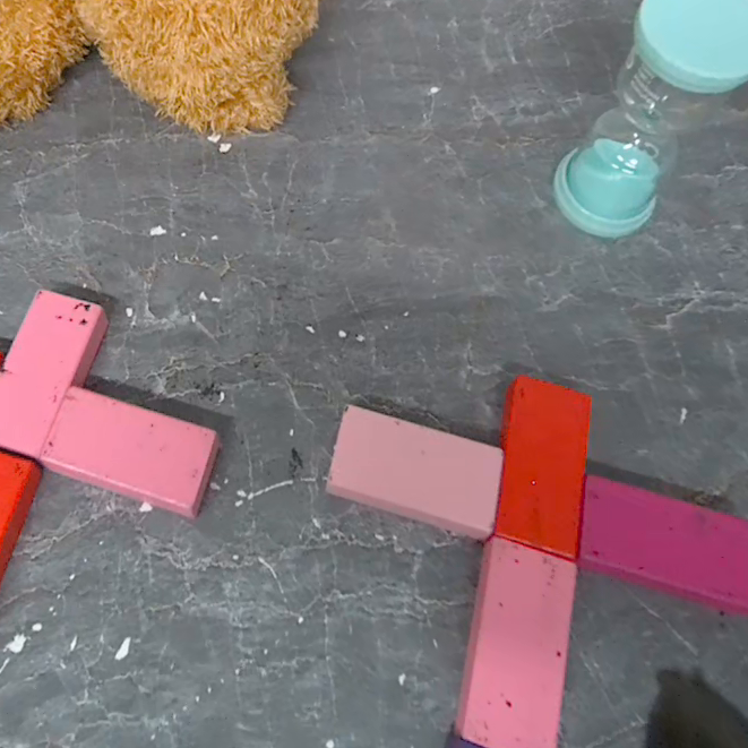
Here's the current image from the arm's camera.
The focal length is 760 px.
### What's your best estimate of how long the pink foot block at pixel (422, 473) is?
6.0 centimetres

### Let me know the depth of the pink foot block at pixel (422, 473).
27.5 centimetres

